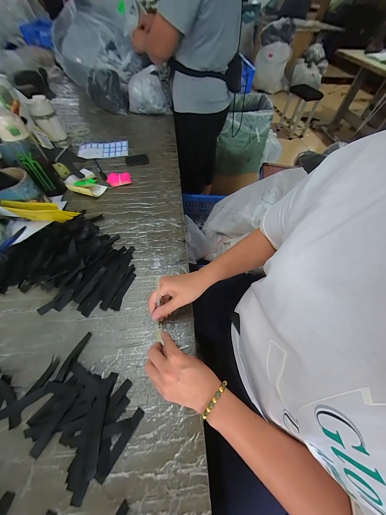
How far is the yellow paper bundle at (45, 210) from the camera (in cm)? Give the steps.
Edge pixels: (1, 209), (79, 212)
Physical size ≈ 21.7 cm
Size in pixels = √((79 - 1)² + (212 - 209)²) = 78 px
Focal length ≈ 180 px
Depth = focal length × physical size / size in pixels = 180 × 21.7 / 78 = 50.1 cm
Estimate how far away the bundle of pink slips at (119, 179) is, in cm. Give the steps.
Edge pixels: (106, 180), (131, 179)
Physical size ≈ 8.7 cm
Size in pixels = √((131 - 106)² + (180 - 179)²) = 25 px
Depth = focal length × physical size / size in pixels = 180 × 8.7 / 25 = 62.6 cm
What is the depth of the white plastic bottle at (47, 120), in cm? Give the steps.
Edge pixels: (34, 95), (60, 146)
Physical size ≈ 22.0 cm
Size in pixels = √((60 - 34)² + (146 - 95)²) = 57 px
Depth = focal length × physical size / size in pixels = 180 × 22.0 / 57 = 69.5 cm
